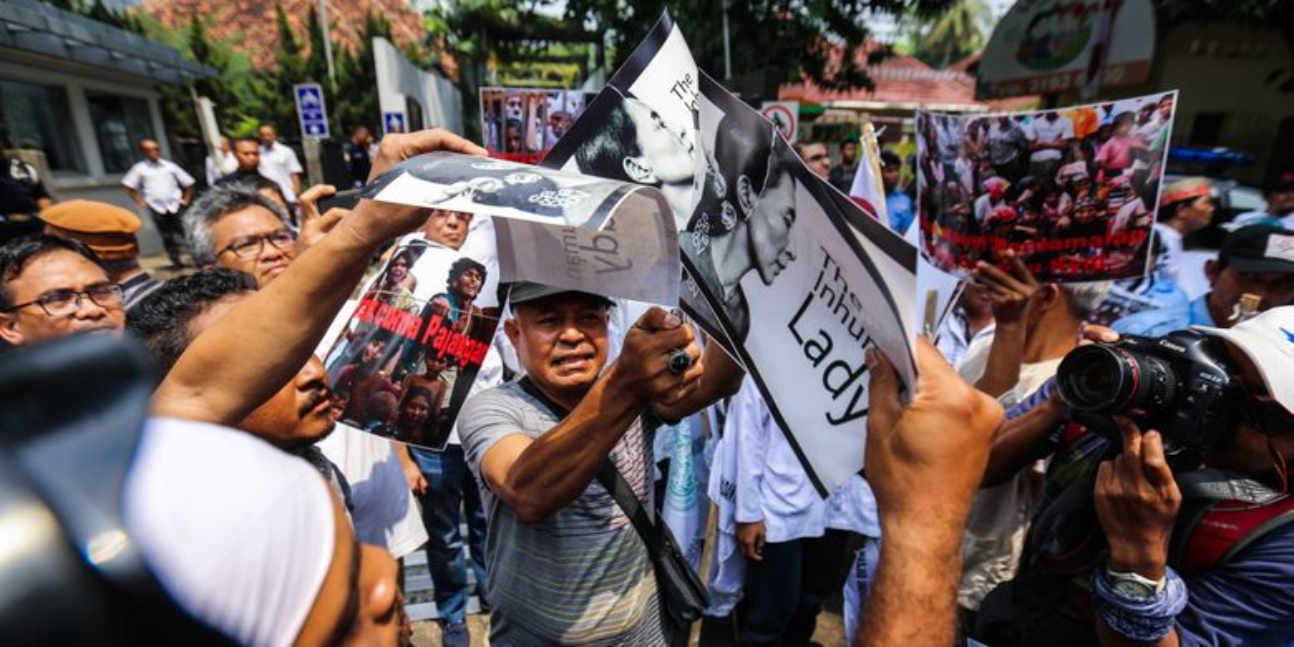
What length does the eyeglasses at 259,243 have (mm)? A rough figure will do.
131
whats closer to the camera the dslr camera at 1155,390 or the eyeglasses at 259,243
dslr camera
